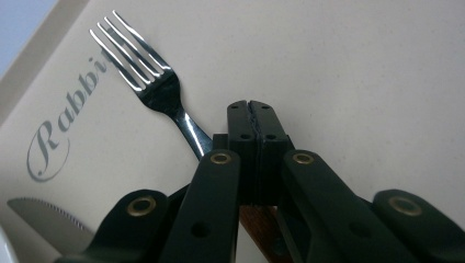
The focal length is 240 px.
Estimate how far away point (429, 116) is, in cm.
9.5
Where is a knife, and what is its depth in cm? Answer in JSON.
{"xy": [58, 227], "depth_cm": 11.4}
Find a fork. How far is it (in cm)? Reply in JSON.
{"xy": [159, 90], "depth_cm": 12.8}
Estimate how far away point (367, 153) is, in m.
0.096
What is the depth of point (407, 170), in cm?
9.1
